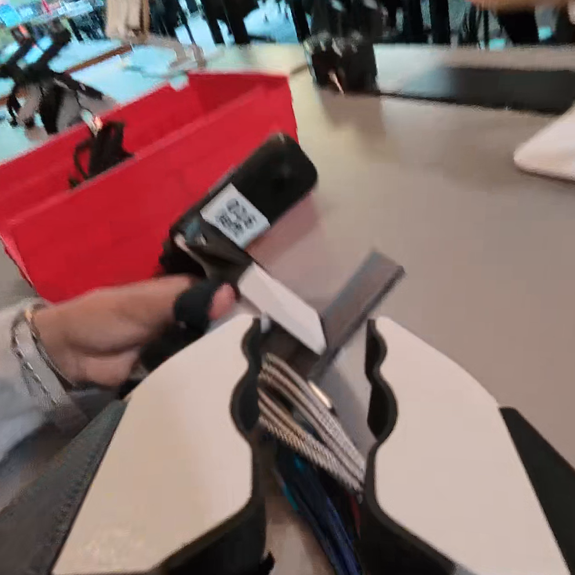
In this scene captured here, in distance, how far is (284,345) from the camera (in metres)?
0.24

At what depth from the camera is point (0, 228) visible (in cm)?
52.5

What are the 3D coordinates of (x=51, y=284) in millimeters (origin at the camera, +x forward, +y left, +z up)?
(398, 191, -2)

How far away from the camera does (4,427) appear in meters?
0.31

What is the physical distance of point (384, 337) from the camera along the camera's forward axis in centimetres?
11.5

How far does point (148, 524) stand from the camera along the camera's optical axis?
0.07 metres

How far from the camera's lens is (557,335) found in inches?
10.16

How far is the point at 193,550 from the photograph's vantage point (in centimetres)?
6.3

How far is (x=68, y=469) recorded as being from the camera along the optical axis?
78 millimetres

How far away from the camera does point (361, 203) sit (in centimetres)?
45.4
